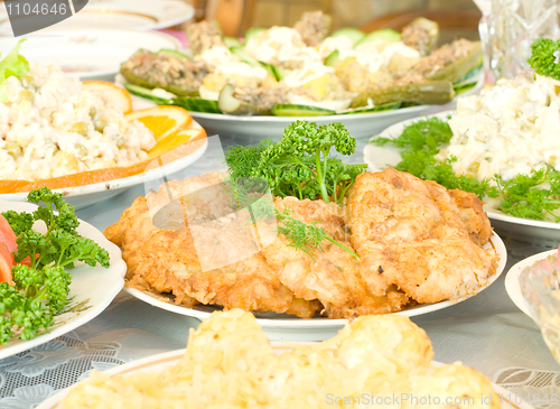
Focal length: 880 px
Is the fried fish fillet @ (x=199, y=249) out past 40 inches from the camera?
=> Nope
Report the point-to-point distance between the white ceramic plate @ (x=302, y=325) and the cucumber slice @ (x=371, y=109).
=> 14.5 inches
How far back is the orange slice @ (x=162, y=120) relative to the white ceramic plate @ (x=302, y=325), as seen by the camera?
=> 11.5 inches
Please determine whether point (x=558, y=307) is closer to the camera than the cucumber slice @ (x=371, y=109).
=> Yep
